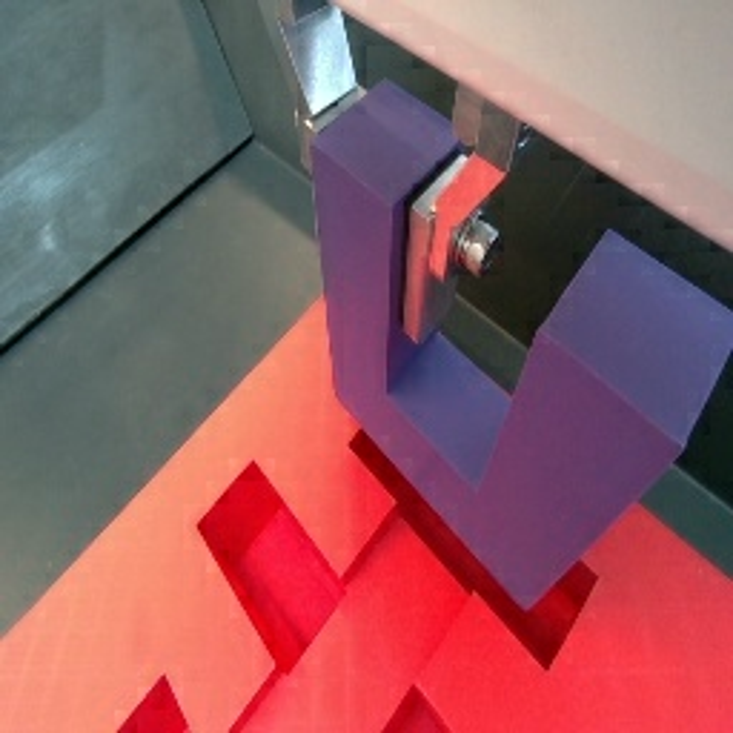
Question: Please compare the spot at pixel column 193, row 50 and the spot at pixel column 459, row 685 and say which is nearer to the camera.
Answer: The spot at pixel column 459, row 685.

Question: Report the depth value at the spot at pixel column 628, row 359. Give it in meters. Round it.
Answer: 0.09 m.

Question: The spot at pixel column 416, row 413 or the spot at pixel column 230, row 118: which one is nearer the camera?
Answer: The spot at pixel column 416, row 413.

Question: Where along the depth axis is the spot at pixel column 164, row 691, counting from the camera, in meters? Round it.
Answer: 0.18 m.

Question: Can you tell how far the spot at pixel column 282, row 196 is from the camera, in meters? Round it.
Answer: 0.38 m.

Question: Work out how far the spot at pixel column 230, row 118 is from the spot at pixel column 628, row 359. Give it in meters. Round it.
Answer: 0.41 m.

